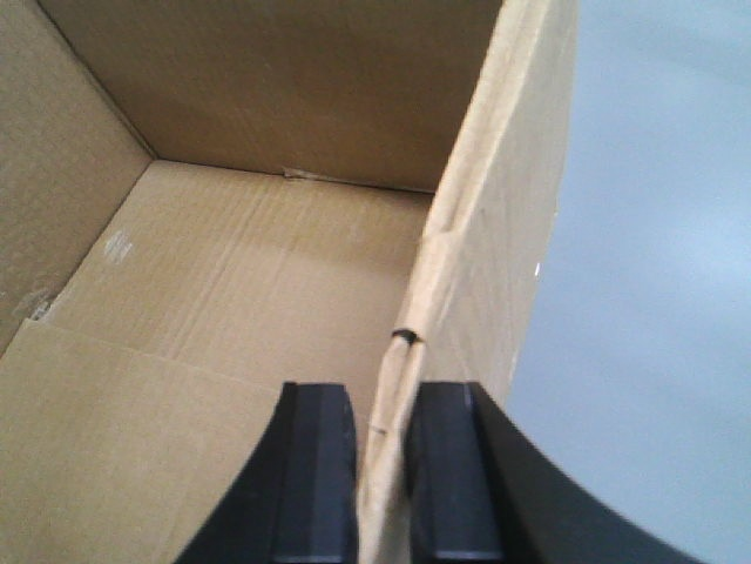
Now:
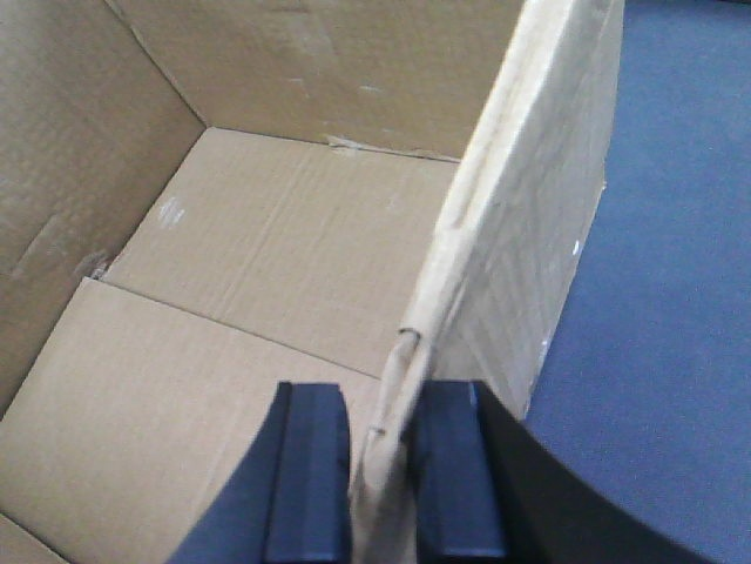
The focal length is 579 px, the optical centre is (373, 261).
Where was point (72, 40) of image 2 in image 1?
[18, 69]
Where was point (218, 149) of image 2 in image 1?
[167, 181]
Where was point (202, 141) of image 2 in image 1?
[149, 173]
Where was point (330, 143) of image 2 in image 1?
[285, 174]
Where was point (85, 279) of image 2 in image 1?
[25, 320]
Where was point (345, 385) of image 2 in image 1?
hidden
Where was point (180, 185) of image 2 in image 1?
[131, 218]
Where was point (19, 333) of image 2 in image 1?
out of view
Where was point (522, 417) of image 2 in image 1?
hidden
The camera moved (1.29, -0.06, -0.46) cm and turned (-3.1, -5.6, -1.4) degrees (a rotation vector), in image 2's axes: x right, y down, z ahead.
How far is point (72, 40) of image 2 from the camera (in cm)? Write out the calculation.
Match in image 1: (18, 69)
Lens distortion: small
Without the rotation = (18, 69) rotated by (3.1, 5.6, 1.4) degrees = (91, 37)
Disparity in x = 91 - 72 = 19 px
Pixels from centre = 91 - 373 = -282 px
Depth = (focal length * move right - pixels from centre * move ahead) / disparity = (579 * 1.29 - (-282) * (-0.46)) / 19 = (746.91 - 129.72) / 19 = 617.19 / 19 = 32.5 cm
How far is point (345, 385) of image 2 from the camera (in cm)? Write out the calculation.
Match in image 1: hidden, so can't triangulate
Depth ≈ 28.9 cm
